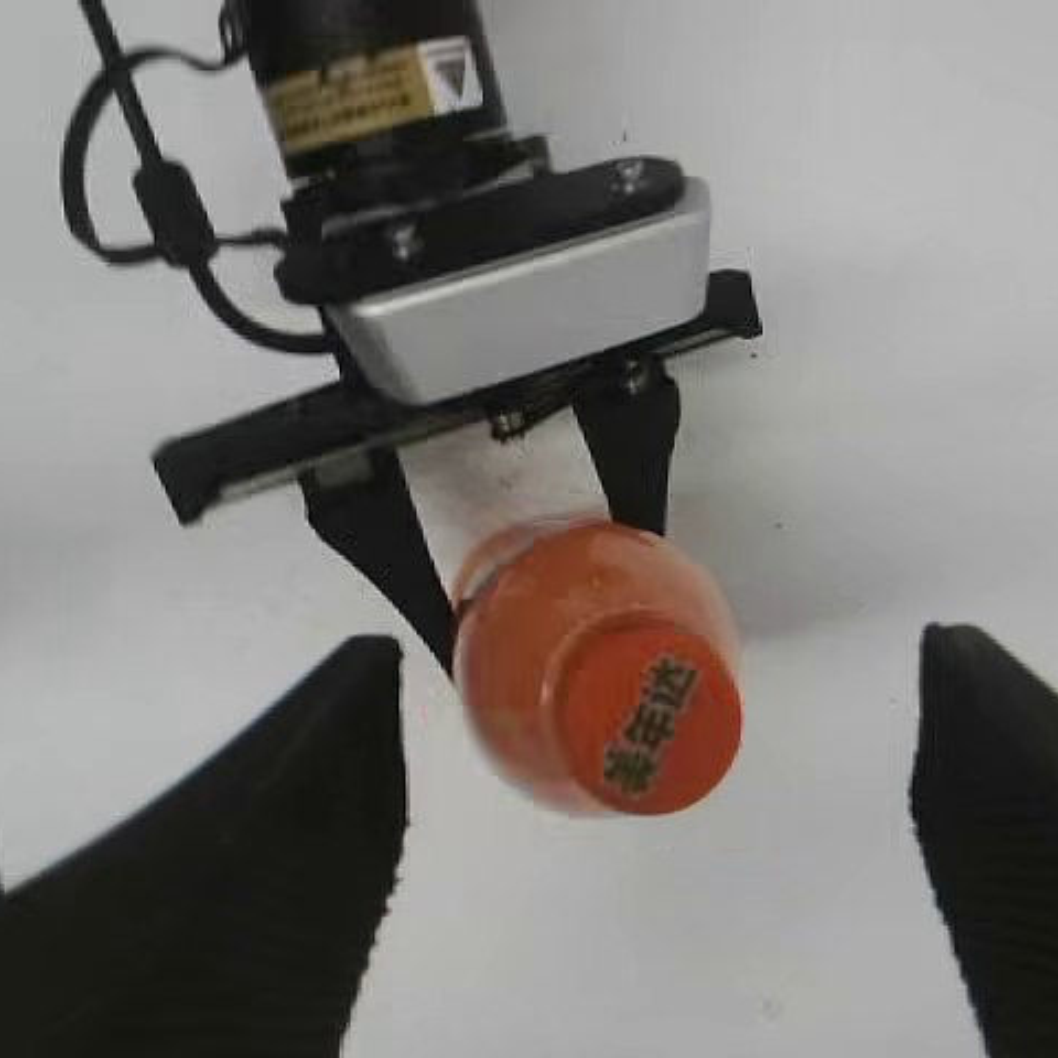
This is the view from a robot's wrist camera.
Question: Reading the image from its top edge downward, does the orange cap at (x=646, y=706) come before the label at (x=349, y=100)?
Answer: no

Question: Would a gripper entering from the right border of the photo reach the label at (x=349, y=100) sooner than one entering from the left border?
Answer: no

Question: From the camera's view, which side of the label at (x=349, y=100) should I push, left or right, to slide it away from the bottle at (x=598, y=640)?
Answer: right

